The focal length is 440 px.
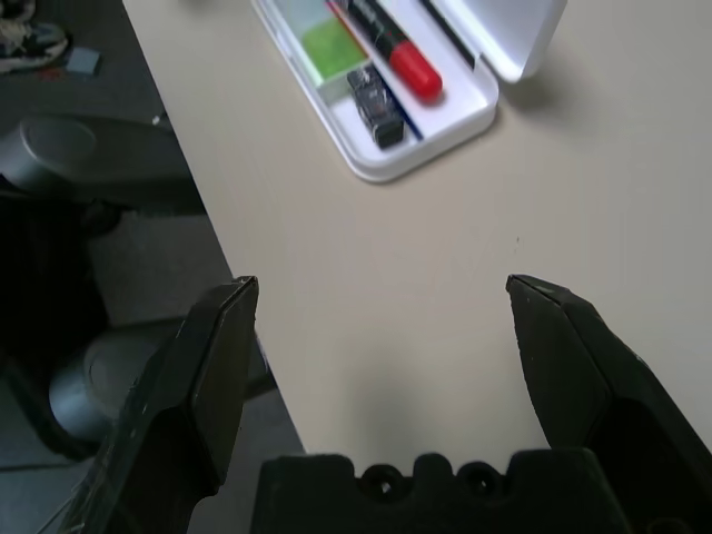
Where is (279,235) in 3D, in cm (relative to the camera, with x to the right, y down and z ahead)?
(-3.6, -1.6, 22.5)

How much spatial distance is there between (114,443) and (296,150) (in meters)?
0.194

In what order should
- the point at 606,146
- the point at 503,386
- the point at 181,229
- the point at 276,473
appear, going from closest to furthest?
the point at 276,473
the point at 503,386
the point at 606,146
the point at 181,229

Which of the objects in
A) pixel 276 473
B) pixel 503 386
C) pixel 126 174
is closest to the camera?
pixel 276 473

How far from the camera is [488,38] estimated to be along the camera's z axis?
0.732 ft

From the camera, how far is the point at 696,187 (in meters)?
0.204

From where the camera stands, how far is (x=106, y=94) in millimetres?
1197

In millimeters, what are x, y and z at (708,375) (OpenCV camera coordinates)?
(149, 45, 180)

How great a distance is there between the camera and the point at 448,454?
0.607 feet

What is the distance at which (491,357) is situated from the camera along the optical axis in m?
0.195

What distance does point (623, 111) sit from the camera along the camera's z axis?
22.2 cm

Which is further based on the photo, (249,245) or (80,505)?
(249,245)

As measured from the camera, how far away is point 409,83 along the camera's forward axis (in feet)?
0.765

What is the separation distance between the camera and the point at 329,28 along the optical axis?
0.245m

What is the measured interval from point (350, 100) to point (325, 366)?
14.5cm

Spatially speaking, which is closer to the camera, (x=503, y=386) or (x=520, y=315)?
(x=520, y=315)

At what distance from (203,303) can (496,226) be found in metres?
0.157

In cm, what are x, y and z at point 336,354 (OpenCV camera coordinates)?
(-0.6, 4.1, 20.4)

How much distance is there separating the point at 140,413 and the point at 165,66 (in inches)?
10.13

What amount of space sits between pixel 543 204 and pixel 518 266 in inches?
1.36

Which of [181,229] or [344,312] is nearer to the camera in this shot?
[344,312]

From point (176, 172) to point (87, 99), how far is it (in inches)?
37.92

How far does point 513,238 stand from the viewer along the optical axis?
21.0 centimetres
